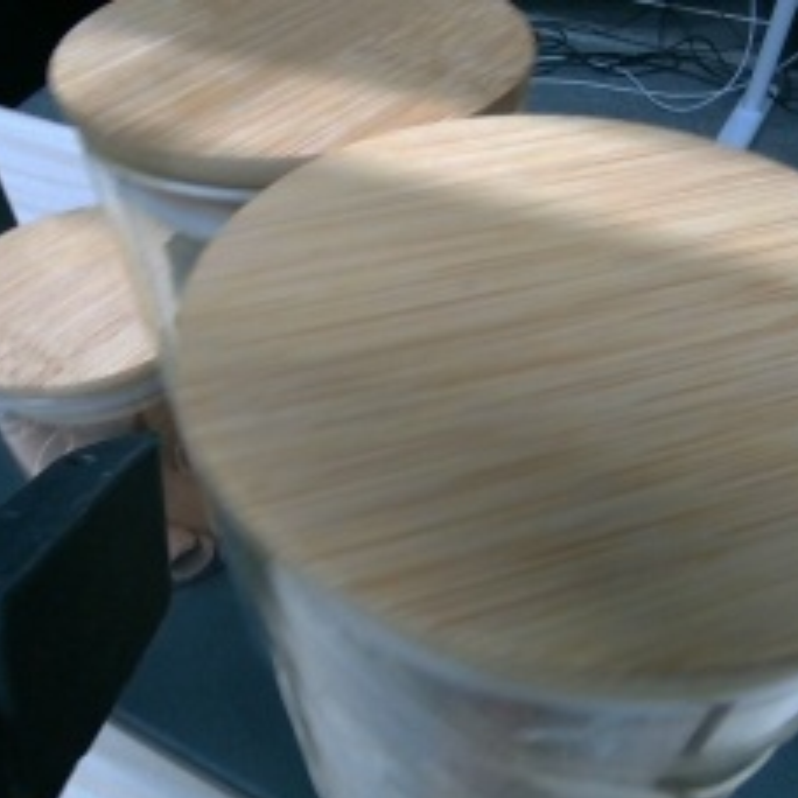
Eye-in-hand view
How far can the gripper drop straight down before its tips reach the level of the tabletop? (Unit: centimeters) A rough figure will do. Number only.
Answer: 13
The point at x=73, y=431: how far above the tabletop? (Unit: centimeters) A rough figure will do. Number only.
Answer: 9
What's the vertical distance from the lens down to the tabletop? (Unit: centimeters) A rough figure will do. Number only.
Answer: 21
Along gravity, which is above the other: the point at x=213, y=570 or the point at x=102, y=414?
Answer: point at x=102, y=414
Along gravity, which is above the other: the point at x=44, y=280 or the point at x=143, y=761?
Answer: point at x=44, y=280
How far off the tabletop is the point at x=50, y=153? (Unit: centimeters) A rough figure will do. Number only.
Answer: 0
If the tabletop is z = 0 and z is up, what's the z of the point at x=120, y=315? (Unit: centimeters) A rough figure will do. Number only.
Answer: 11
